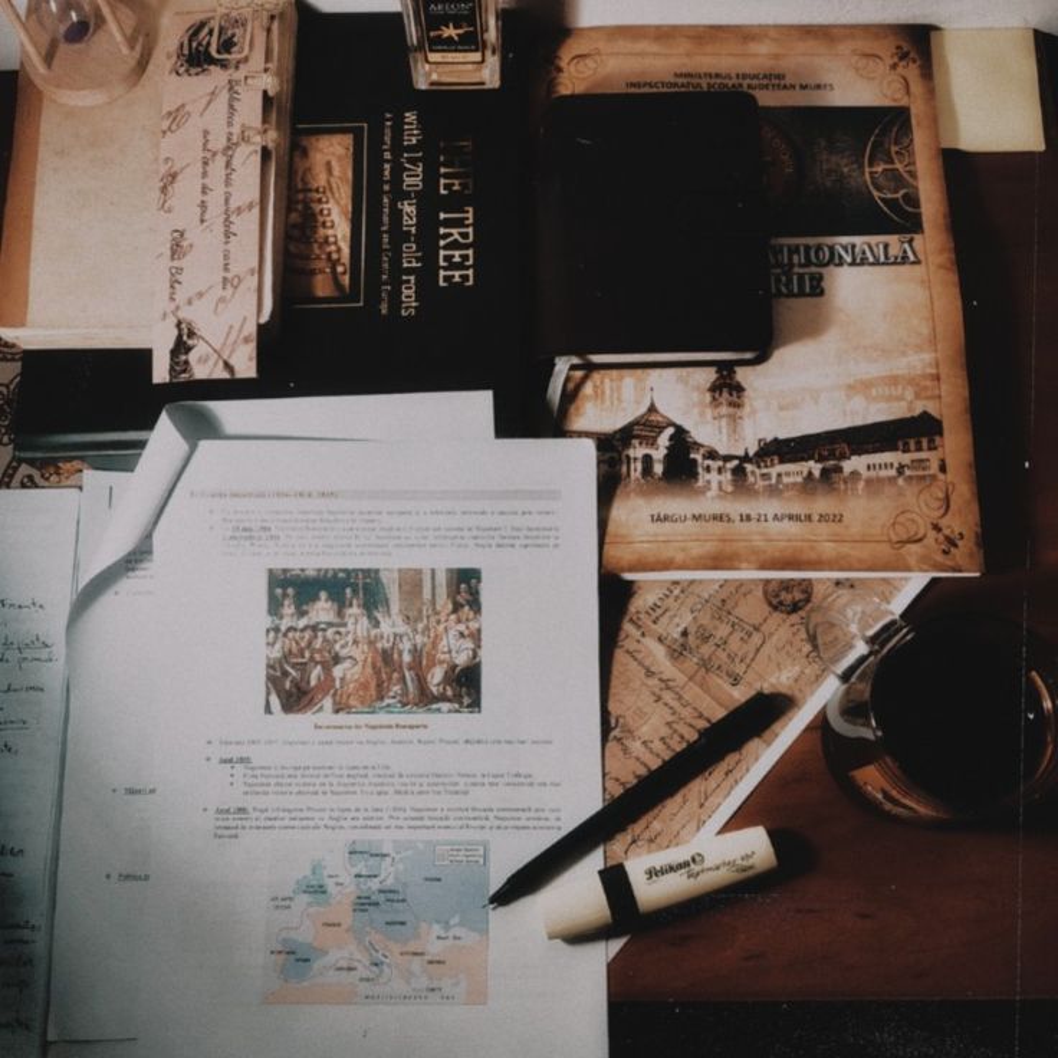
**distance from camera to the printed document page seen at (131, 680)? Tell me briefly.**
About 683 millimeters from the camera.

**Measure how far the highlighter cap seen at (575, 907) and the aged paper with cursive writing seen at (707, 682) are from each other. Tell me briefly.**
That's roughly 117 millimeters.

**the camera and the aged paper with cursive writing seen at (707, 682) more than 1200 millimeters apart?**
Nope.

**Find the distance between the black ballpoint pen and the camera. Tell me briefly.**
Estimated at 670 millimeters.

**Quick sanity check: point (508, 720) more than 1600 millimeters out from the camera?**
Nope.

